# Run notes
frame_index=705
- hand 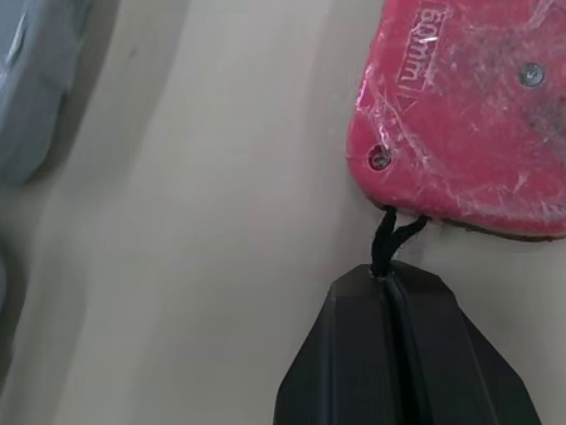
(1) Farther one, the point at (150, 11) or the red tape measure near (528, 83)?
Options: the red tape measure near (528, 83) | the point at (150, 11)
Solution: the point at (150, 11)
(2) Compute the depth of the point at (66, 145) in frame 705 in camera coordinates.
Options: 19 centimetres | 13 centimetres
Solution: 13 centimetres
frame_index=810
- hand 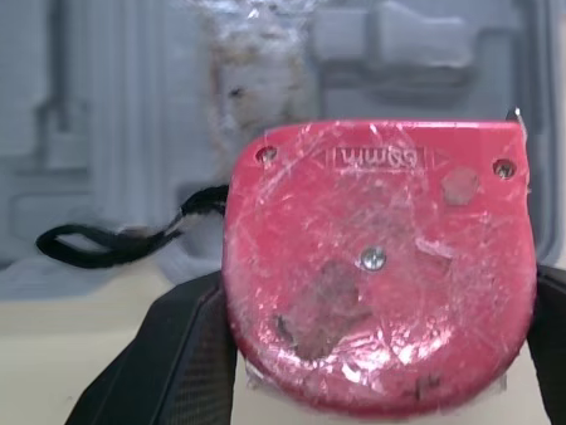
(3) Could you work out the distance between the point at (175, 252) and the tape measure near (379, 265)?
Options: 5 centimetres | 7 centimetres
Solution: 7 centimetres
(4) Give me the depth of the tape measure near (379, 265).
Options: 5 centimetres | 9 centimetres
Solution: 9 centimetres
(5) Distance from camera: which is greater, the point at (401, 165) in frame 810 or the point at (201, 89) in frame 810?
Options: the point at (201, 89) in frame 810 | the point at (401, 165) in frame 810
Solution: the point at (201, 89) in frame 810
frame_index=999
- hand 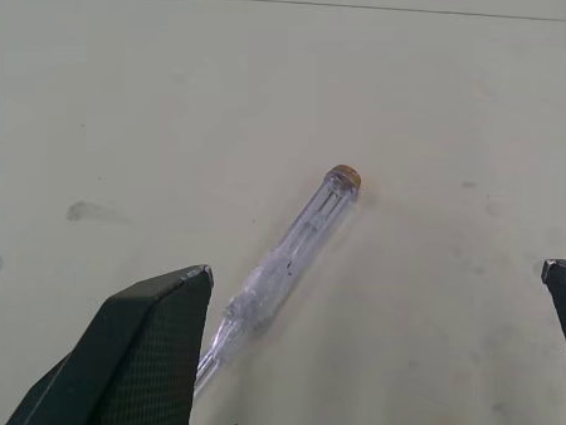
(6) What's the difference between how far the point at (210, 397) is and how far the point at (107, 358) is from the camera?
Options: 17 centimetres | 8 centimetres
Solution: 8 centimetres
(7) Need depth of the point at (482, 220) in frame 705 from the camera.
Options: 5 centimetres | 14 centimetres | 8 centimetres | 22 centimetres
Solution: 8 centimetres
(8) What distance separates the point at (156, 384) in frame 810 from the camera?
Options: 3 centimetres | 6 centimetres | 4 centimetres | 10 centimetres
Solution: 6 centimetres
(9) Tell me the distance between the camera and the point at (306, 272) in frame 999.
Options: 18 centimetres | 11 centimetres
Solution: 18 centimetres
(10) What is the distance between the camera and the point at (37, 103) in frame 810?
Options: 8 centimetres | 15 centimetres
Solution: 15 centimetres
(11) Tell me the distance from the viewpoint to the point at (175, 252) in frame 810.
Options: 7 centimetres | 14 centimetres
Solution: 14 centimetres
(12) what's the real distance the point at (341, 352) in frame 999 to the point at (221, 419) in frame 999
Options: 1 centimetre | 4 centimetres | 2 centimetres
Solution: 4 centimetres
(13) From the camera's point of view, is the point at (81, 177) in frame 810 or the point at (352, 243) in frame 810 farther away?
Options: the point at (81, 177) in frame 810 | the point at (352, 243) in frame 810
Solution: the point at (81, 177) in frame 810
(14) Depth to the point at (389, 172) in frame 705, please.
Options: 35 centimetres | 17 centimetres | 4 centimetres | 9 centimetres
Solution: 9 centimetres
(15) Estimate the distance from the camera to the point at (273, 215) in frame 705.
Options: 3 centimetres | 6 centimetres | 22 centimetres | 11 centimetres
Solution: 11 centimetres
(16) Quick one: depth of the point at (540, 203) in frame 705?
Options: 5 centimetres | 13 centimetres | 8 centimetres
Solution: 8 centimetres
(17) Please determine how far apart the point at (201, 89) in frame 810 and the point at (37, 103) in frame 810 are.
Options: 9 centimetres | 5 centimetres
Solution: 5 centimetres
